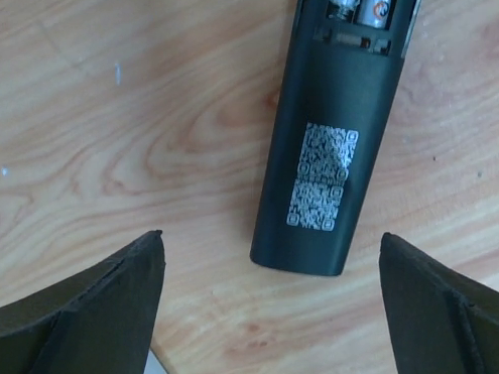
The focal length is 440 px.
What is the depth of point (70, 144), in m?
0.17
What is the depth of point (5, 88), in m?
0.16
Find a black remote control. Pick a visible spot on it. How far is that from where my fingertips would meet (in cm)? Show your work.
Where the fingertips would meet: pixel (271, 239), depth ≈ 14.9 cm
Black remote control: pixel (324, 154), depth ≈ 15.6 cm
Ahead = object depth - fingertip depth = 15.6 - 14.9 = 0.7 cm
Right of the fingertips ≈ 1.9 cm
Down from the fingertips ≈ -2.9 cm
Distance = sqrt(ahead^2 + right^2 + down^2) = sqrt(0.7^2 + 1.9^2 + (-2.9)^2) = 3.5 cm
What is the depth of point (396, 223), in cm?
18.6
